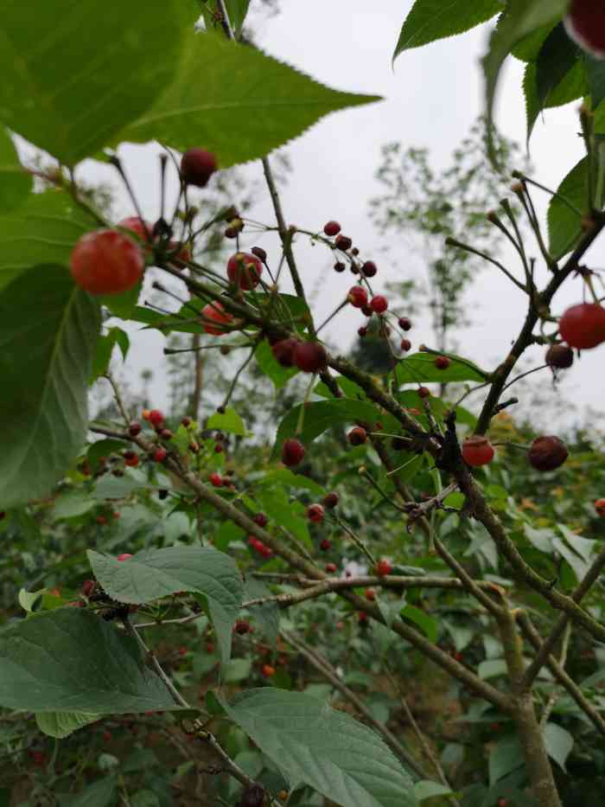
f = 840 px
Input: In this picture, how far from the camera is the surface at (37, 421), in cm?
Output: Around 17.9 cm.
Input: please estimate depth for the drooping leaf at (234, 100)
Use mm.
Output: Around 178 mm.
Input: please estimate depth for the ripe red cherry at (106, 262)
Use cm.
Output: Around 17.3 cm.
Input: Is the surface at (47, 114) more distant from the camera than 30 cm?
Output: No.
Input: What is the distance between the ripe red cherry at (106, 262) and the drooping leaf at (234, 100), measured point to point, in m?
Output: Around 0.044 m.
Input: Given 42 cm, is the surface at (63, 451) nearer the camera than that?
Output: Yes.
